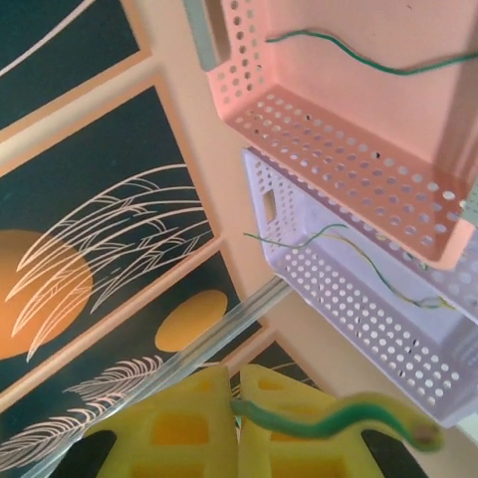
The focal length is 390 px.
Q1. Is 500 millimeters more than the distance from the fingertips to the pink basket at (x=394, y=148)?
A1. Yep

